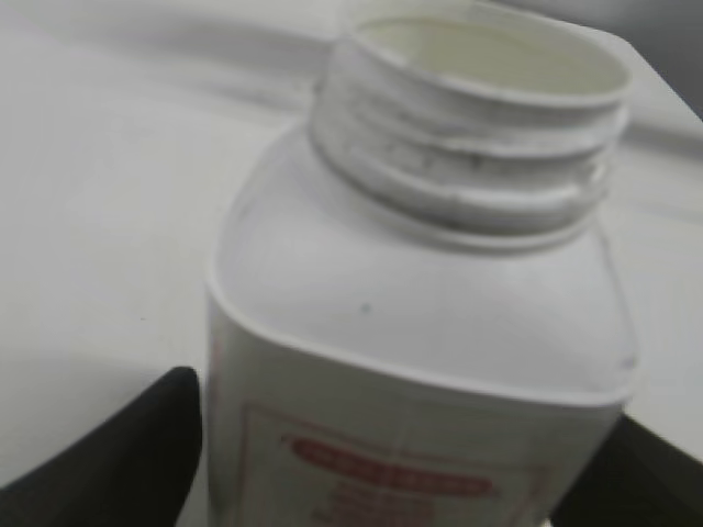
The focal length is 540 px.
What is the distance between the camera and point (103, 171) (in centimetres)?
23.3

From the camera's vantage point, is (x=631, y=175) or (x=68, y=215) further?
(x=631, y=175)

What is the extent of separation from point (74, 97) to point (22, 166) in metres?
0.065

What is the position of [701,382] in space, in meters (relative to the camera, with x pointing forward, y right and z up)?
(0.200, 0.128, -0.050)

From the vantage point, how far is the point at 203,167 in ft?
0.820

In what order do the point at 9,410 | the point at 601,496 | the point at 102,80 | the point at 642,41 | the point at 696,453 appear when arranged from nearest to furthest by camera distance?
1. the point at 601,496
2. the point at 9,410
3. the point at 696,453
4. the point at 102,80
5. the point at 642,41

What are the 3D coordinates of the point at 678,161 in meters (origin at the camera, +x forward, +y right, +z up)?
(0.357, 0.214, 0.055)

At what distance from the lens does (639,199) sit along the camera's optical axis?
30.7 cm

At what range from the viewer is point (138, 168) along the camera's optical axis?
239mm

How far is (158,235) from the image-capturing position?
0.209 metres

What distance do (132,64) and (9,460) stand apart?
243 millimetres

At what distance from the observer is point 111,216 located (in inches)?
8.34

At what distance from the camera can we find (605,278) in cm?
24.1

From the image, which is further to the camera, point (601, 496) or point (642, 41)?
point (642, 41)

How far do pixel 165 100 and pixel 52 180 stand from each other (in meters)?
0.089

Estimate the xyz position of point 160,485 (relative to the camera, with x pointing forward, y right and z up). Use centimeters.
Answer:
(9.8, -3.4, -4.3)

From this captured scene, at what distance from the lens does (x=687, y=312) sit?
0.762 feet

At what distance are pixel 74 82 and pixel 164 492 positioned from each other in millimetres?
252

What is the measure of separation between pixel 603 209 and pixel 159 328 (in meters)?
0.232

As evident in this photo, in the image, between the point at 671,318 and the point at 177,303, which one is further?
the point at 671,318

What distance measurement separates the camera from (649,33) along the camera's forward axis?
63.4 centimetres

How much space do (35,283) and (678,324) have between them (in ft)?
0.800

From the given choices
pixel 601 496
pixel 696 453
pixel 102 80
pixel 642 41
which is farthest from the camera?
pixel 642 41
